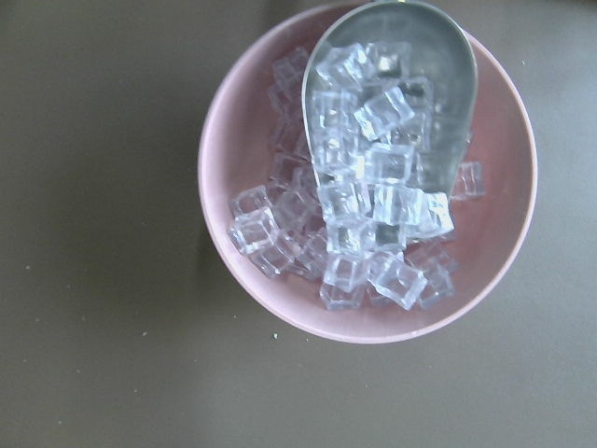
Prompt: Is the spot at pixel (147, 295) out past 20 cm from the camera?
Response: yes

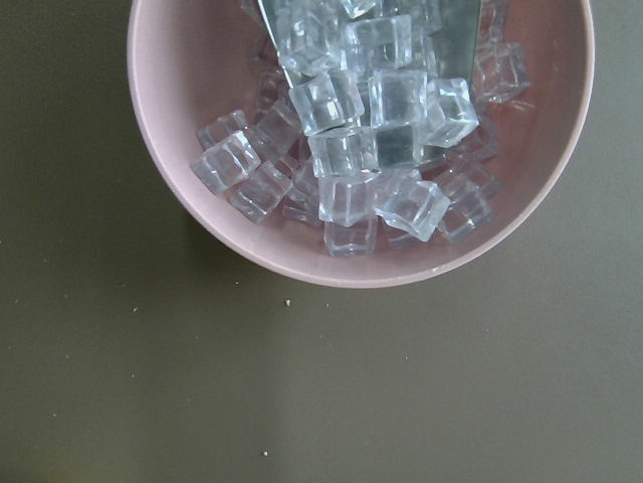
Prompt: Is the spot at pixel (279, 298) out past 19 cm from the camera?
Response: yes

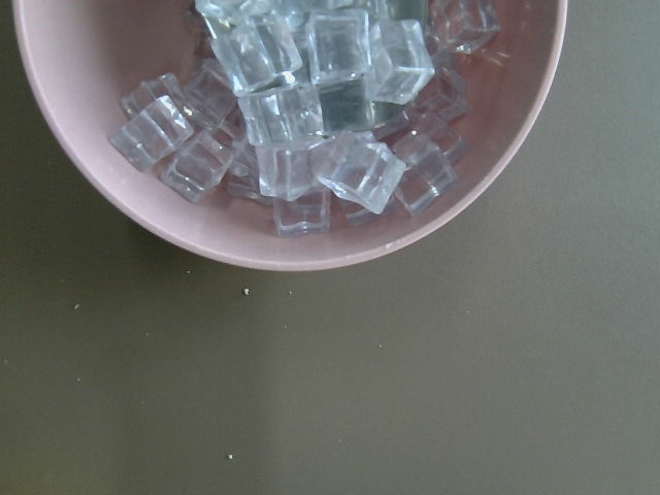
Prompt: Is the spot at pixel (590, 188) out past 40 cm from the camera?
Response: no

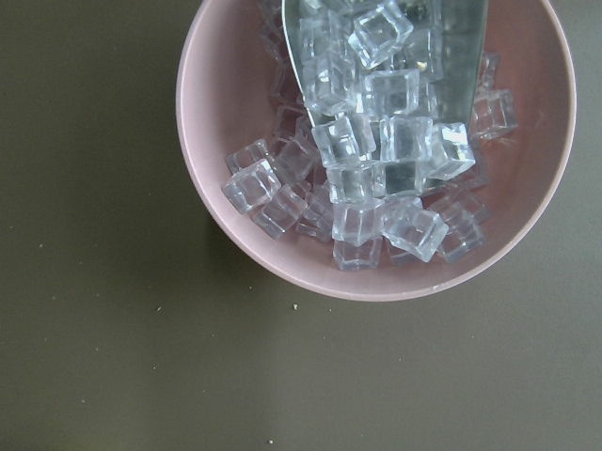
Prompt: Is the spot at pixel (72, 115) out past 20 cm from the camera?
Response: yes

